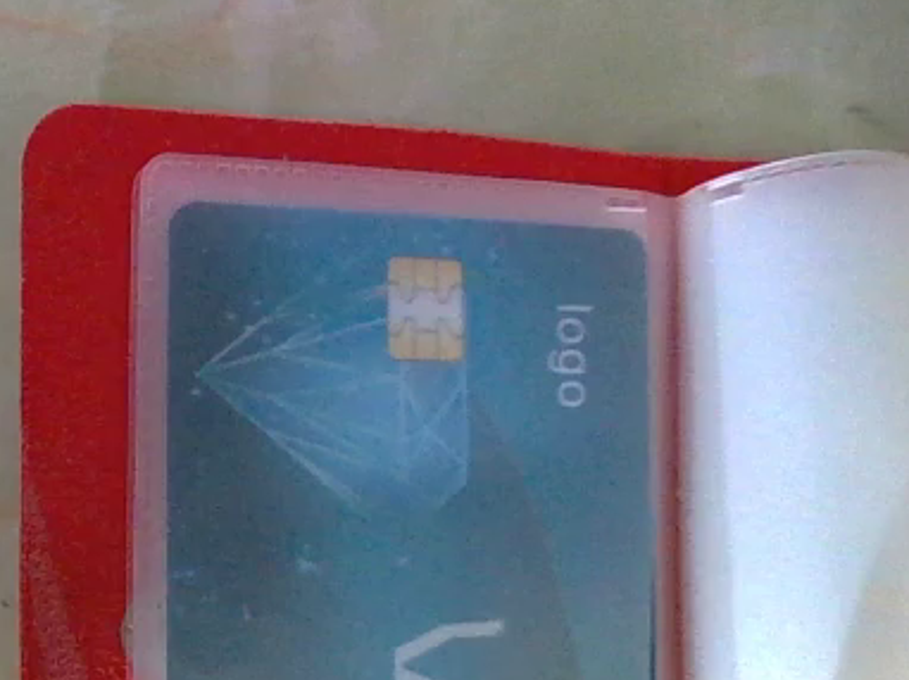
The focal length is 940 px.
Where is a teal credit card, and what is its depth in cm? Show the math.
Pixel: (410, 510)
Edge pixels: (163, 599), (653, 599)
Size in the image = 653 − 163 = 490 px
Real size ≈ 5.4 cm
Distance from the camera = focal length × real size / size in the image = 940 × 5.4 / 490 = 10.4 cm
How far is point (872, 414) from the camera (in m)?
0.10
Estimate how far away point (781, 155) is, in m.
0.12
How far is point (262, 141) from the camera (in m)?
0.10
